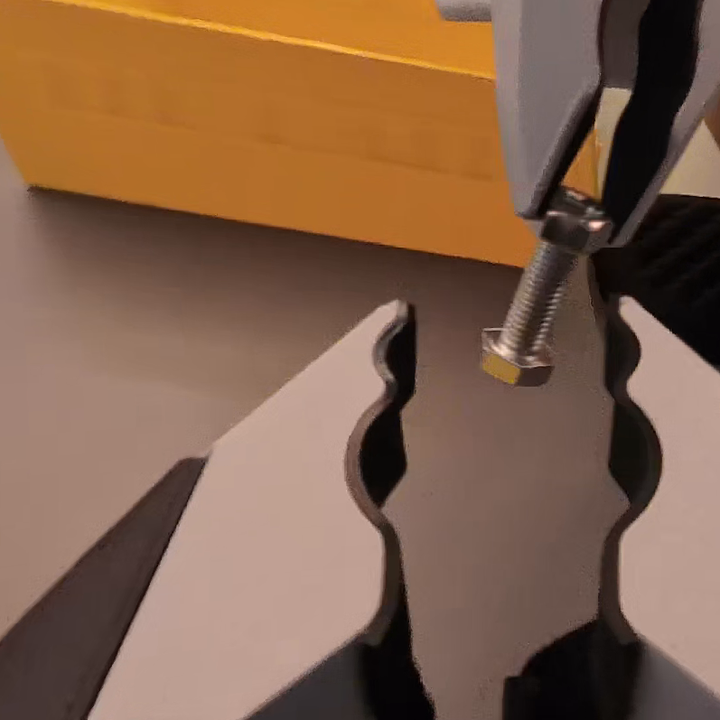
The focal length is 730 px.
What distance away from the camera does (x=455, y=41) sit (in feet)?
1.588

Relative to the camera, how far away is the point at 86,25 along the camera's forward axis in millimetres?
327

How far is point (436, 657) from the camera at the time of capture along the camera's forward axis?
0.740ft

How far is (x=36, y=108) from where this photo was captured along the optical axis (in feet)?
1.211

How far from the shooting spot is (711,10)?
0.139 metres

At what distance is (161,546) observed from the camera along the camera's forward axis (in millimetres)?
88

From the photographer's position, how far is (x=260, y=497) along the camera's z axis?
0.092 m

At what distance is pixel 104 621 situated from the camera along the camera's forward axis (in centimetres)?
8.0
